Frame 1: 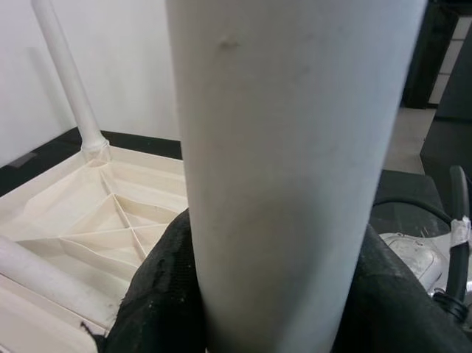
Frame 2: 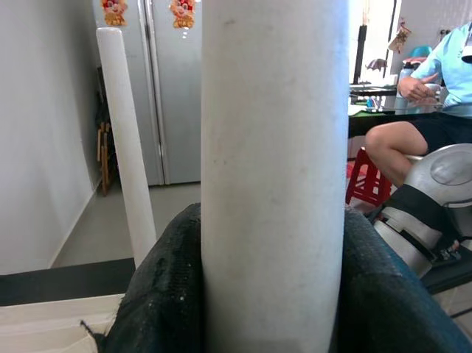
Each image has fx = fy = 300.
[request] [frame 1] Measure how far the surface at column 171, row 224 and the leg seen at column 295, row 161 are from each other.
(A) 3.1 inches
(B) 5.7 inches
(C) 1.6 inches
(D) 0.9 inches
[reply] (C) 1.6 inches
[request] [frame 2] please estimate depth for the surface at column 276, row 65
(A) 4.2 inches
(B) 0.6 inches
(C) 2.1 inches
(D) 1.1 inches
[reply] (C) 2.1 inches
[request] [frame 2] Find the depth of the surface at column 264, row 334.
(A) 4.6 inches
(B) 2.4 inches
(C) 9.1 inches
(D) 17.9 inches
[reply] (B) 2.4 inches
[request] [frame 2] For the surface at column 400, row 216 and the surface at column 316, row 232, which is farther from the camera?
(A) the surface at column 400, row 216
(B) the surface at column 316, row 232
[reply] (A) the surface at column 400, row 216
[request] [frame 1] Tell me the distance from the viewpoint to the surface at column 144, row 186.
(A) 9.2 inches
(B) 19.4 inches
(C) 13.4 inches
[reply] (B) 19.4 inches
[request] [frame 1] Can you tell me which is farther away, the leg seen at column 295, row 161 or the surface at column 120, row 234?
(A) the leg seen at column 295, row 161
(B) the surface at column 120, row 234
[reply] (B) the surface at column 120, row 234
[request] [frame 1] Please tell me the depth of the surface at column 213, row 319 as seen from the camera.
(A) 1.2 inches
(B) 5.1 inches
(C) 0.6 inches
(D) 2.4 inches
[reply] (D) 2.4 inches
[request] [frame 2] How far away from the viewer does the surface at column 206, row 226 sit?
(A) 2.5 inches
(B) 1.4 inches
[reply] (A) 2.5 inches
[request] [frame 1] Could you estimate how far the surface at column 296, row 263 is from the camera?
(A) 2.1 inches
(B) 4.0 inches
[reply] (A) 2.1 inches
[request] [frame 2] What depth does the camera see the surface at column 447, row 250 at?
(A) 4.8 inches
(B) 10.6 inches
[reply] (B) 10.6 inches
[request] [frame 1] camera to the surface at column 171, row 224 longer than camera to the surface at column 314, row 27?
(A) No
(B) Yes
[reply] (B) Yes
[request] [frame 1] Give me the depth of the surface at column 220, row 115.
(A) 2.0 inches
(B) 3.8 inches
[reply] (A) 2.0 inches
